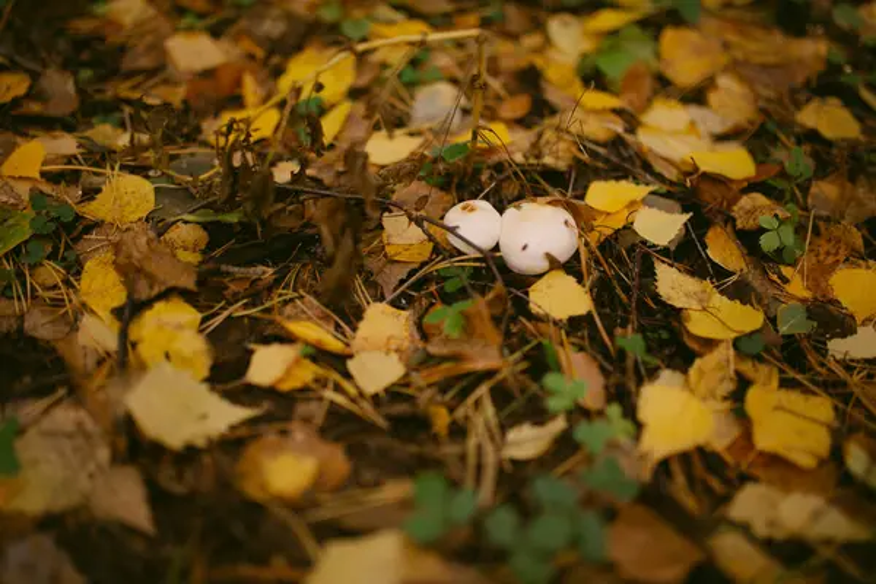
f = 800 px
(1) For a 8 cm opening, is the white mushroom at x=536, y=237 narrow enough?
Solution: Yes
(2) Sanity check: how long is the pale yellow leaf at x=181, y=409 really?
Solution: Approx. 5.0 cm
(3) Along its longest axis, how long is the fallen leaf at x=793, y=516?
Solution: Approx. 5.2 cm
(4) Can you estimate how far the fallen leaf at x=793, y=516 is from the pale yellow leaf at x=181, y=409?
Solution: Approx. 23.0 cm
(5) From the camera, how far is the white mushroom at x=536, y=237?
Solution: Approx. 34.8 cm
